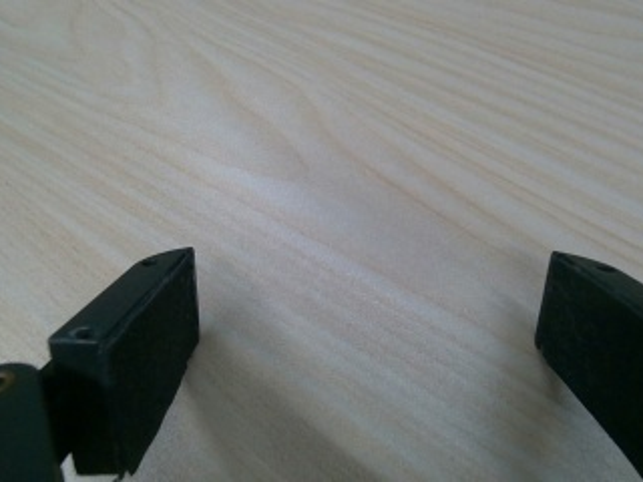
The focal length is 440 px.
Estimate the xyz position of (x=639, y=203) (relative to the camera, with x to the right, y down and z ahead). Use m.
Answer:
(0.089, -0.010, 0.121)

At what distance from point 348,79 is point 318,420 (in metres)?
0.106

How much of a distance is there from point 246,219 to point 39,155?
6.8 centimetres

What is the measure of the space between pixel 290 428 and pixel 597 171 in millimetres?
111

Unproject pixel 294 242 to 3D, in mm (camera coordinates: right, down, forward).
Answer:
(-7, 0, 116)

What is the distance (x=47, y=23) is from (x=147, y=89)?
0.183 ft

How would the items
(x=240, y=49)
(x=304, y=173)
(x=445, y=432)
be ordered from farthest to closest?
(x=240, y=49) > (x=304, y=173) > (x=445, y=432)

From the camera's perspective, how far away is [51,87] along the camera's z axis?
144 millimetres

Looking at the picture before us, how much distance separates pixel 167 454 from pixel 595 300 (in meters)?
0.088

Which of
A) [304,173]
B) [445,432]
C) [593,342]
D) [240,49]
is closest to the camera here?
[593,342]

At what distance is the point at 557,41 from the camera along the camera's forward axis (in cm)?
15.4

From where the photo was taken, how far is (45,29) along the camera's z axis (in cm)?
15.8

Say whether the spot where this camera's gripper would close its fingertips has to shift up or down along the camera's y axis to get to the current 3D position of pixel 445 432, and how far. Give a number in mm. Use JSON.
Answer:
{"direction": "down", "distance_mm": 35}

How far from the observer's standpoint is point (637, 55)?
0.492 ft

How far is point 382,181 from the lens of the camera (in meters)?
0.125

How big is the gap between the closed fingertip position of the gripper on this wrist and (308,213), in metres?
0.021

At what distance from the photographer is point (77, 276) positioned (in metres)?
0.111

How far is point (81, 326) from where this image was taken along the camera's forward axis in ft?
0.199

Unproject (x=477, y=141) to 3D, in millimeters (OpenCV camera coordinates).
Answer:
(47, -30, 132)

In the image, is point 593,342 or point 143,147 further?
point 143,147

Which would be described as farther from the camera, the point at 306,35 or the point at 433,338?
the point at 306,35

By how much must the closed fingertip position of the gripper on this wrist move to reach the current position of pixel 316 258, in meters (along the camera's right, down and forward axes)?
(-0.011, -0.002, 0.001)

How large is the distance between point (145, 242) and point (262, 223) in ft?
0.102

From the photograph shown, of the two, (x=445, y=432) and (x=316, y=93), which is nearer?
(x=445, y=432)

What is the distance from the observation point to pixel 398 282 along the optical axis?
11.0 centimetres

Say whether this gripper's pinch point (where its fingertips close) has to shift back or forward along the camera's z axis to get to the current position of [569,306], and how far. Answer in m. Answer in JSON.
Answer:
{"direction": "back", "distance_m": 0.034}

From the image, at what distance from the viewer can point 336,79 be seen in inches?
5.70
